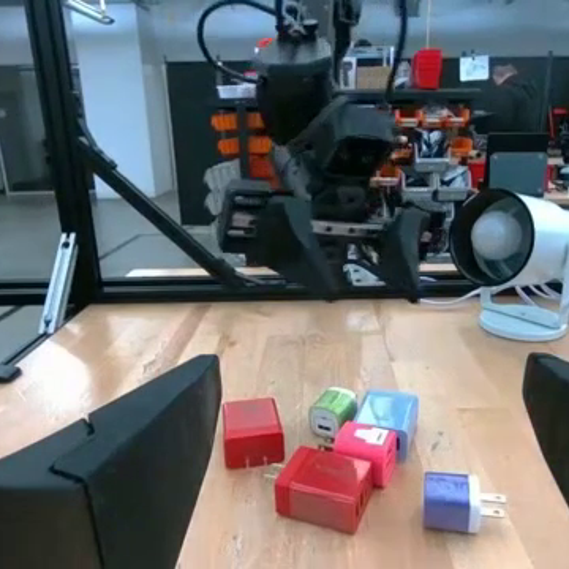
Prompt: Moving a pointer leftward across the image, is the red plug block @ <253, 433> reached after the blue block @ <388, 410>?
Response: Yes.

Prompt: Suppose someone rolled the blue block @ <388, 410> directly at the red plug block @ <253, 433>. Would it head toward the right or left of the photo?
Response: Left.

